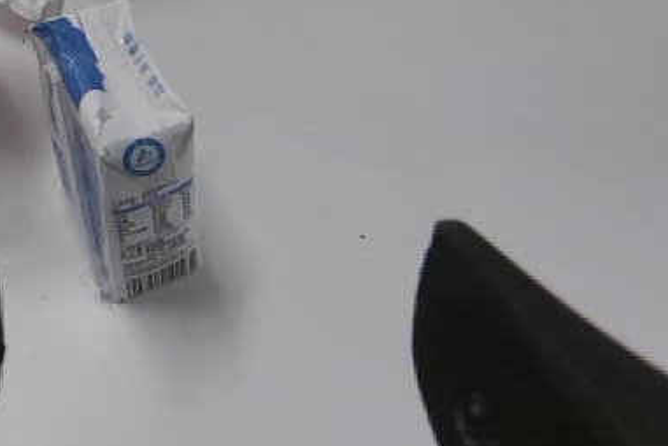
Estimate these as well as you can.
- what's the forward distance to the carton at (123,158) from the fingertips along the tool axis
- Around 14.5 cm to go.
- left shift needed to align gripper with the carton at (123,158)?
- Yes
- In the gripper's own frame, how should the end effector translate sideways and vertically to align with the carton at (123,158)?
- The gripper should go 2.7 cm left and 5.2 cm down.
